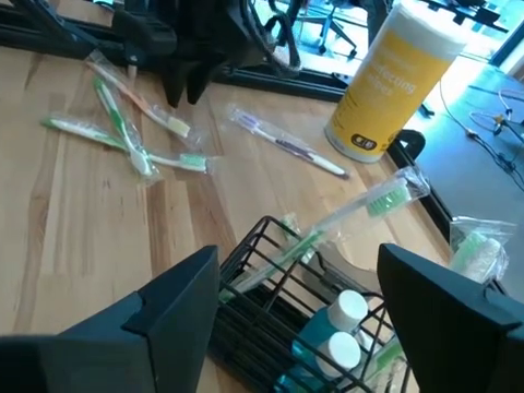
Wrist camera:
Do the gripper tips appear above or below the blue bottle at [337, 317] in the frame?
above
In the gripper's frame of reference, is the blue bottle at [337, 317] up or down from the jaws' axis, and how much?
0.108 metres down
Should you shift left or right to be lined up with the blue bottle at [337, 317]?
right
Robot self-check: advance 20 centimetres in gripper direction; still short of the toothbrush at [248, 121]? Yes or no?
yes
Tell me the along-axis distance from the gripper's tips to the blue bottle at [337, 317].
0.101 metres
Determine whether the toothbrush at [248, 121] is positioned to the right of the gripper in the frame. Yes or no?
no
